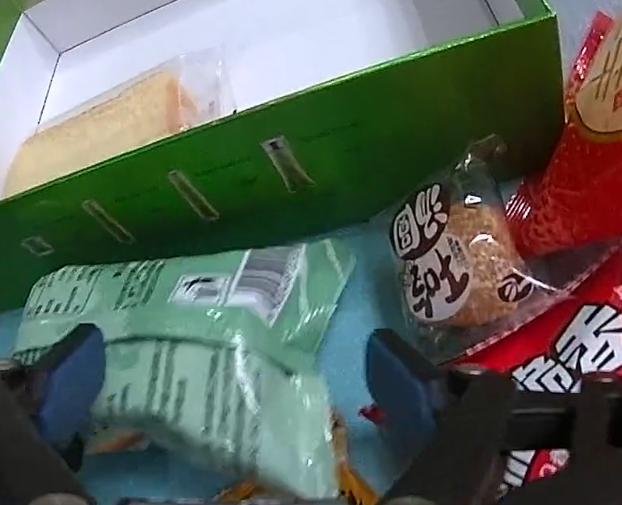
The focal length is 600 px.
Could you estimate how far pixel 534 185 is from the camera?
0.618ft

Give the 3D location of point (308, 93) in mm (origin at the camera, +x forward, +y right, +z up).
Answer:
(166, 0, 45)

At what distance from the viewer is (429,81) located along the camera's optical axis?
16.5 centimetres

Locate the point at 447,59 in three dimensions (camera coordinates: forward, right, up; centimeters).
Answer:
(15.8, 3.9, 5.3)

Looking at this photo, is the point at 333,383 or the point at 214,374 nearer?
the point at 214,374

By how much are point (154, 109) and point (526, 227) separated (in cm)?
16.9

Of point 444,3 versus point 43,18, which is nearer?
point 444,3

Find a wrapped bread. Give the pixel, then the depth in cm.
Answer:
(99, 134), 26.4 cm

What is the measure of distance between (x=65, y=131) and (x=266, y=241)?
12.8 cm

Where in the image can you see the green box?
(229,173)

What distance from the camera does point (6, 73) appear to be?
316 mm

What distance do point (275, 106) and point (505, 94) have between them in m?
0.070

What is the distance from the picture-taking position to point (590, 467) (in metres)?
0.064

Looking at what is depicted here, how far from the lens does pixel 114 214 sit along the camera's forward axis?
207mm

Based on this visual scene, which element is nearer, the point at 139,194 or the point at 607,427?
the point at 607,427

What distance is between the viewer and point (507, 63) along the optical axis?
0.161 meters

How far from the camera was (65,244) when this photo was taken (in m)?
0.221

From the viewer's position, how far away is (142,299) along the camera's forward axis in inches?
6.22

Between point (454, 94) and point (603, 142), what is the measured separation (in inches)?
1.85
